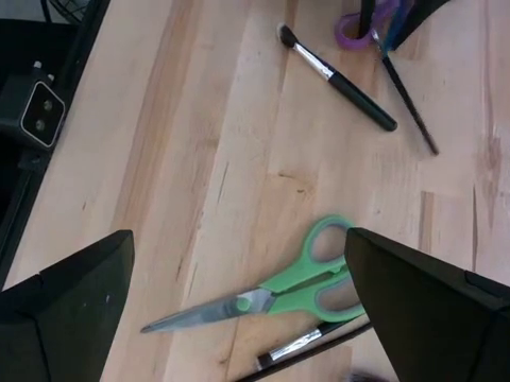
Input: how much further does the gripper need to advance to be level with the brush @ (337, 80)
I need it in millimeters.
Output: approx. 227 millimeters
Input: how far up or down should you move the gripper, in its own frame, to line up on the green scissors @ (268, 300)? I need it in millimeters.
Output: 114 millimeters down
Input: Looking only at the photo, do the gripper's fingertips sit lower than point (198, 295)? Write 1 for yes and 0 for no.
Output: 0
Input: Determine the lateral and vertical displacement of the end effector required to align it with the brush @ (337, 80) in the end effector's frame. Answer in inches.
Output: 3.8 inches right, 1.5 inches up
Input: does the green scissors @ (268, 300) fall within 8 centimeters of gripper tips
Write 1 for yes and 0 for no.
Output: 0
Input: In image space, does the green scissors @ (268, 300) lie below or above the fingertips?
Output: below
